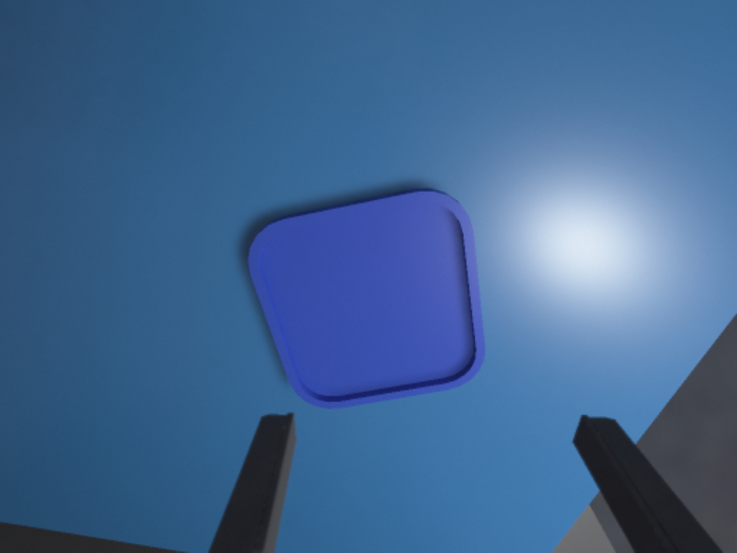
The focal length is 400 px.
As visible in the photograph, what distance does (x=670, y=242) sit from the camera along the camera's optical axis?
29.8 centimetres

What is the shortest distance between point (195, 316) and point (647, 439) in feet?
2.247

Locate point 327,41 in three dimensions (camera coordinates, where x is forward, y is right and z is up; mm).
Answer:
(241, -25, 143)

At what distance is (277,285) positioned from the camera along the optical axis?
305mm

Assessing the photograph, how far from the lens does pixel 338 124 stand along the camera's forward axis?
0.261m

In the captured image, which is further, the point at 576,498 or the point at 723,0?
the point at 576,498

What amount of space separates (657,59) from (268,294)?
0.301m

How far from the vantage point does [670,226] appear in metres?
0.293

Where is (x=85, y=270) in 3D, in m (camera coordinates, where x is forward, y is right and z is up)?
(0.301, -0.214, 0.005)

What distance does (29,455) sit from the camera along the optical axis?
37.9 centimetres

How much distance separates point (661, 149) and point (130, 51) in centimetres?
34.9

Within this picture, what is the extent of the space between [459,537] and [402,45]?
18.79 inches

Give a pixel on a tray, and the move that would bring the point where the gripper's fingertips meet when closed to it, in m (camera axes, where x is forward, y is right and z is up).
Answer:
[372,297], offset (0.208, -0.015, 0.022)

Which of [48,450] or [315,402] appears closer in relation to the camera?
[315,402]

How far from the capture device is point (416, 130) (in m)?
0.263

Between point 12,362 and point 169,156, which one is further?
point 12,362

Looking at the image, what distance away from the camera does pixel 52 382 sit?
0.344 m

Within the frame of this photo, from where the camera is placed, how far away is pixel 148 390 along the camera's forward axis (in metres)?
0.349
